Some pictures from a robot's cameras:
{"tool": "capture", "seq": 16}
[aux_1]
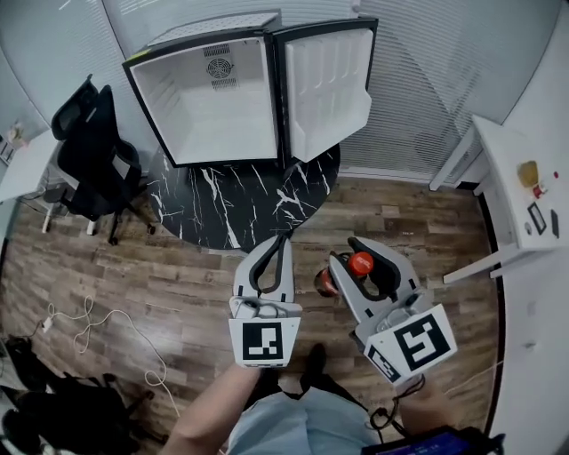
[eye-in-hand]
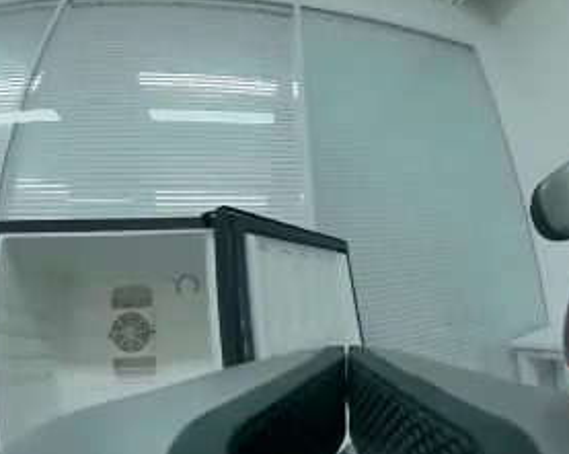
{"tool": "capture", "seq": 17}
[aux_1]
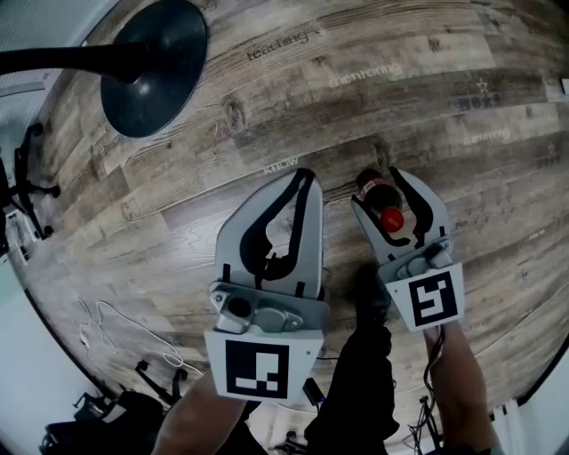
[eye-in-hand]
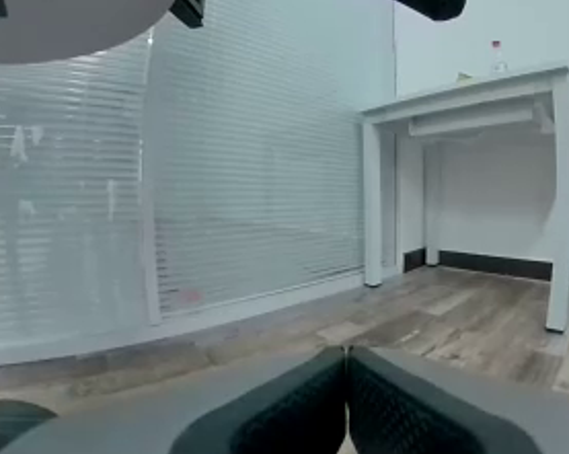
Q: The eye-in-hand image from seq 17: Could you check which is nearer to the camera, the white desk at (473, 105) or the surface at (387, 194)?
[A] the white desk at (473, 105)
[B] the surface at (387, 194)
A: [A] the white desk at (473, 105)
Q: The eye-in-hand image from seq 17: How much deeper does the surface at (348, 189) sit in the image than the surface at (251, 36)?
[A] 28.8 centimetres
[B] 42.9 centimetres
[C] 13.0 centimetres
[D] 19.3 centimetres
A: [A] 28.8 centimetres
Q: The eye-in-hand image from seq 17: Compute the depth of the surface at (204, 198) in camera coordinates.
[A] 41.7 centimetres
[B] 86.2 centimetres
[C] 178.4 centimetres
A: [B] 86.2 centimetres
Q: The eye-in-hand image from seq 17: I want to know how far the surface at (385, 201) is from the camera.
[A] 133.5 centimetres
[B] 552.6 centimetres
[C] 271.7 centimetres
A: [A] 133.5 centimetres
